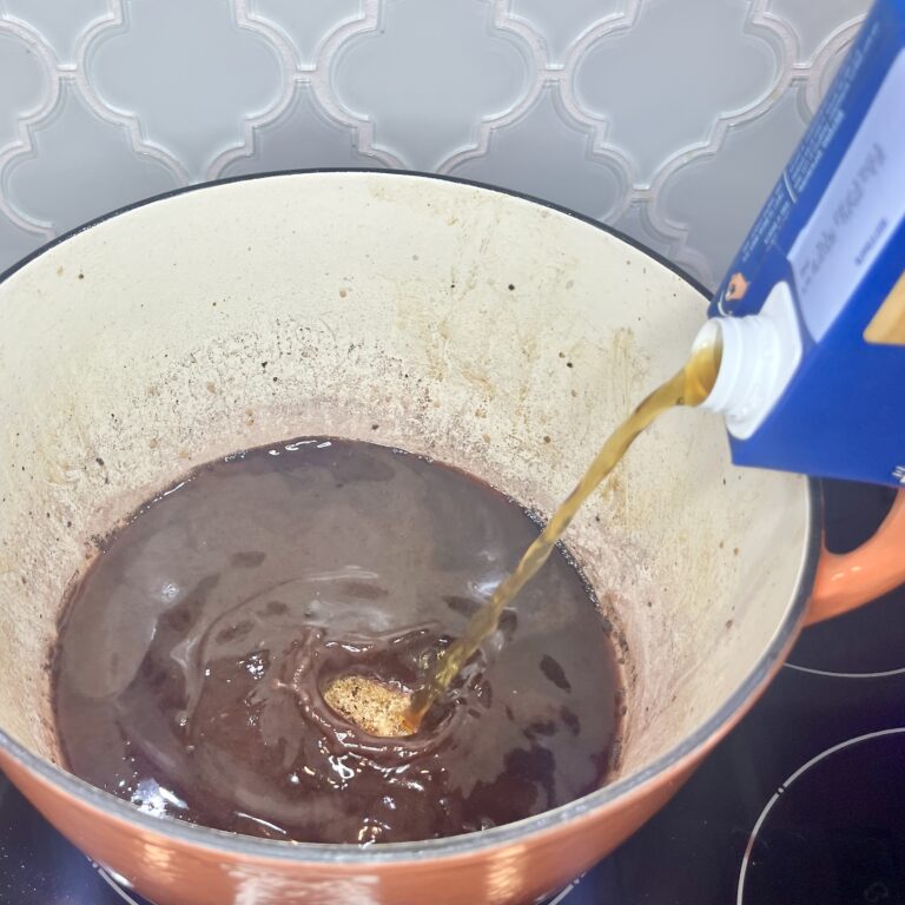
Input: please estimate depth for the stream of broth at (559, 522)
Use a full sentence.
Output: The distance between the lens and the stream of broth at (559, 522) is 51.2 cm.
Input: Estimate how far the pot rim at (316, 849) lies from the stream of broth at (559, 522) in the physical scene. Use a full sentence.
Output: distance from the stream of broth at (559, 522) to the pot rim at (316, 849) is roughly 17.9 cm
